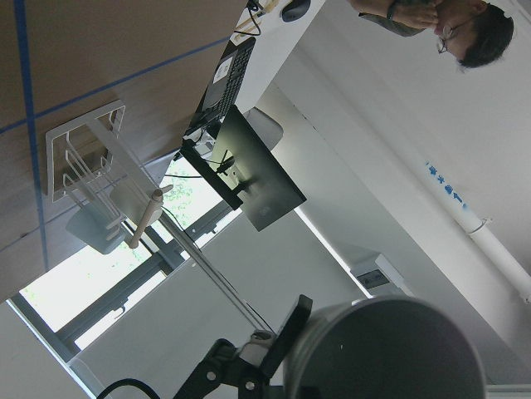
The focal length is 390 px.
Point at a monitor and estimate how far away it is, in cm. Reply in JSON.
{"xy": [242, 170], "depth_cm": 117.6}
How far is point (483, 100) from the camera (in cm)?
237.9
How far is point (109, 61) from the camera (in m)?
0.528
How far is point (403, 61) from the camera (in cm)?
252.9
